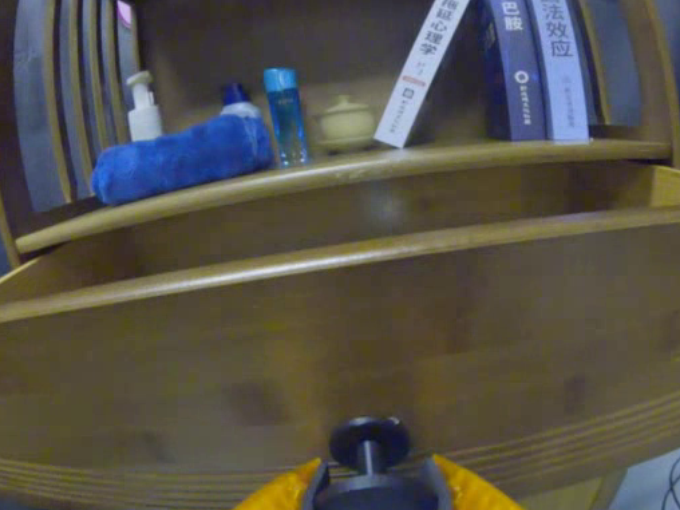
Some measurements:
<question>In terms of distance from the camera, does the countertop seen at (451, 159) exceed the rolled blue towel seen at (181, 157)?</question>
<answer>no</answer>
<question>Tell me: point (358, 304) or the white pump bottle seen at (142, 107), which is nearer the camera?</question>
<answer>point (358, 304)</answer>
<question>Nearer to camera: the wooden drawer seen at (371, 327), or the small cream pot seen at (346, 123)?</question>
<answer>the wooden drawer</answer>
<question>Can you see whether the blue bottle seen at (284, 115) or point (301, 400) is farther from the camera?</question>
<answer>the blue bottle seen at (284, 115)</answer>
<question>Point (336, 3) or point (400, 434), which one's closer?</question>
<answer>point (400, 434)</answer>
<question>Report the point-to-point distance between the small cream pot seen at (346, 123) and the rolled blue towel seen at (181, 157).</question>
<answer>217 mm</answer>
